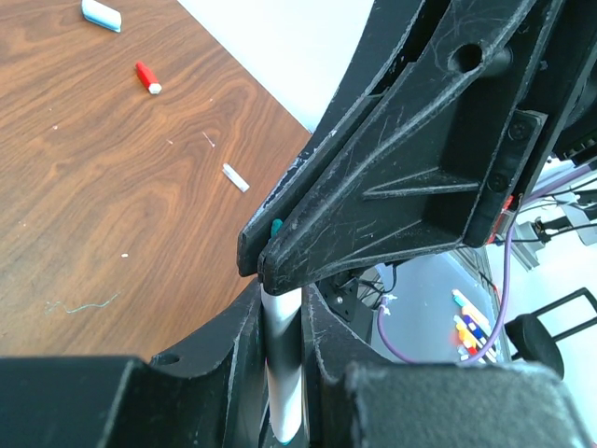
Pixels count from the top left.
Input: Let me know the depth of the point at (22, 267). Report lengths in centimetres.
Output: Its depth is about 26.8 centimetres.
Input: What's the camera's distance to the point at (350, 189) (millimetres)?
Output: It's roughly 99 millimetres from the lens.
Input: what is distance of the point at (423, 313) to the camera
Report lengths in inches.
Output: Its depth is about 25.9 inches.
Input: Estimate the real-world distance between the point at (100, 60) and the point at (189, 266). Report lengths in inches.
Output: I'd say 10.5 inches.
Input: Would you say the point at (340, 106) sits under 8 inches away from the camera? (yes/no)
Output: yes
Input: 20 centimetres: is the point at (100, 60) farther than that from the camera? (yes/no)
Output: yes
